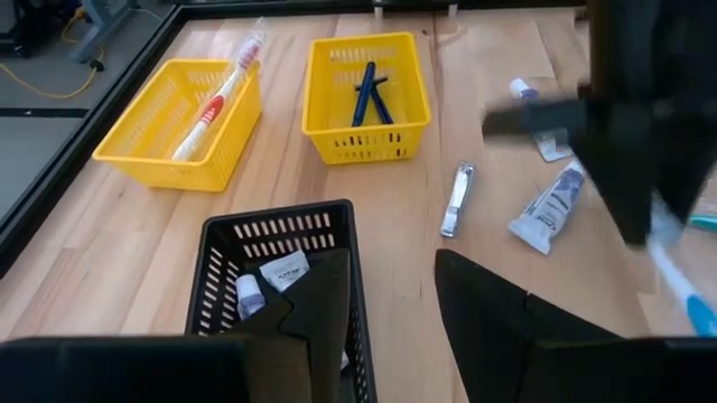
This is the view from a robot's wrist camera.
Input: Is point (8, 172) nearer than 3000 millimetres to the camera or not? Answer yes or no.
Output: Yes.
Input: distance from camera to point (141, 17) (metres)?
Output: 2.46 metres.
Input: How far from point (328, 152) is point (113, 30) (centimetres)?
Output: 280 centimetres.
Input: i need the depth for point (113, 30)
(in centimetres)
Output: 236 centimetres.
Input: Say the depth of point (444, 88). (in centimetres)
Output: 42 centimetres.
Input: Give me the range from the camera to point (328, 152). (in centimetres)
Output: 35 centimetres.
